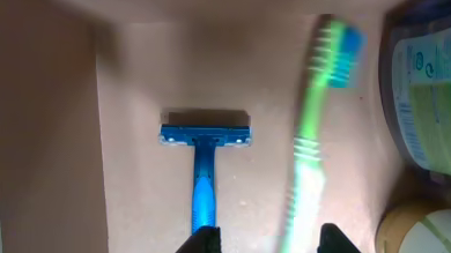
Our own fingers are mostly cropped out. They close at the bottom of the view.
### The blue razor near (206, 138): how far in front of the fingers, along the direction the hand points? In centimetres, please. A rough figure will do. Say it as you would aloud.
Eight centimetres

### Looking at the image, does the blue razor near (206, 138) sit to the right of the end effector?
No

